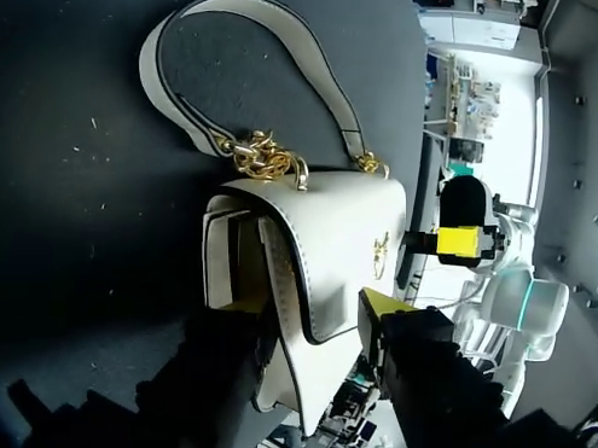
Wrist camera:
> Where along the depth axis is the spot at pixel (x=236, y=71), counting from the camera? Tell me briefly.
Roughly 100 mm from the viewpoint.
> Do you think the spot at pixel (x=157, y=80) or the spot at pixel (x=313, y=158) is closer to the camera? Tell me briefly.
Going with the spot at pixel (x=157, y=80).
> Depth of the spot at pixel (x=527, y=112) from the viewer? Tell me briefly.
Around 3022 mm.
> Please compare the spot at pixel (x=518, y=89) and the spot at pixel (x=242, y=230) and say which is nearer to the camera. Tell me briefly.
I'd say the spot at pixel (x=242, y=230).
